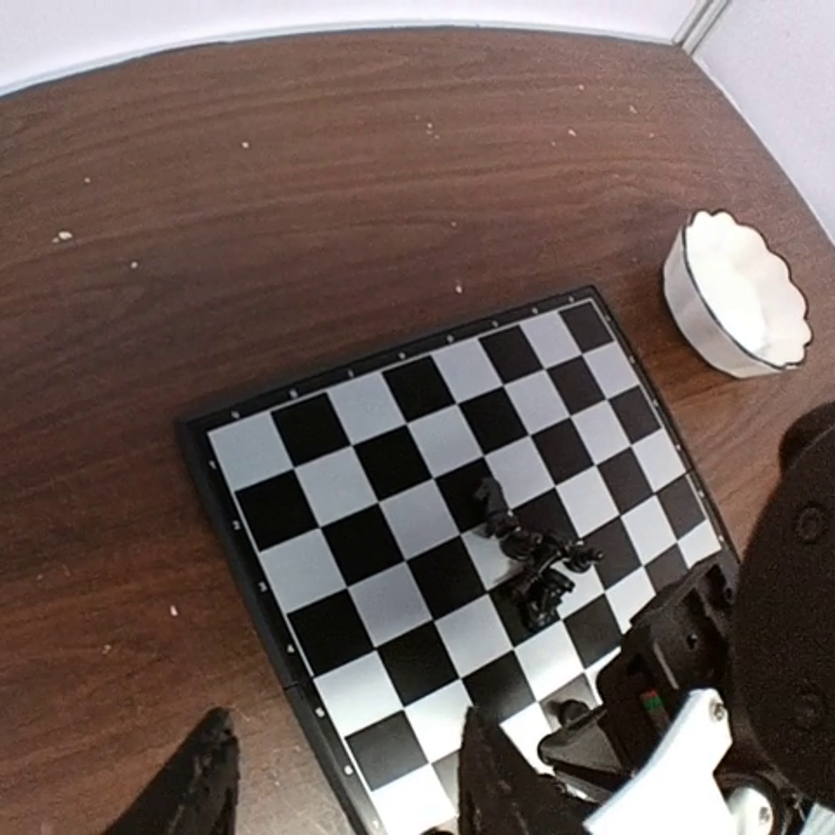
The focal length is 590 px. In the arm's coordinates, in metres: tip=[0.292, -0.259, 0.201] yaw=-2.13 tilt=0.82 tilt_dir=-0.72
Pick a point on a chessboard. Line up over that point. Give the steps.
Chessboard: pixel (338, 477)
Going straight down, the gripper lands at: (287, 688)
Error right in the image ≈ 0.022 m
Error up in the image ≈ 0.102 m
Image right, in the arm's axes = (cos(yaw), sin(yaw)) = (cos(-2.13), sin(-2.13)) = (-0.531, -0.848)
Image up, in the arm's axes = (-sin(yaw), cos(yaw)) = (0.848, -0.531)
Move = error right × image right + error up × image up = 0.022 × (-0.531, -0.848) + 0.102 × (0.848, -0.531) = (0.075, -0.073) m
New position = tip + move = (0.292, -0.259) + (0.075, -0.073) = (0.367, -0.332) m
Distance to move = √(0.075² + (-0.073)²) = 0.105 m
Already lined up (within 0.02 m)? 0.105 ≥ 0.02, so no
